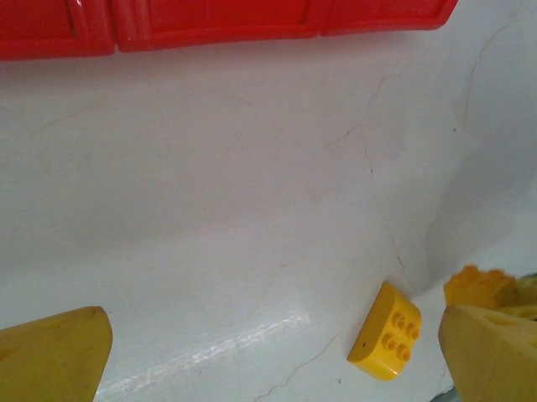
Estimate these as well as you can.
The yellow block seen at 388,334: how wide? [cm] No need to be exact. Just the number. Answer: 4
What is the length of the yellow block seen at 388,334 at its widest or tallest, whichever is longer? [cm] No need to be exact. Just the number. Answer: 6
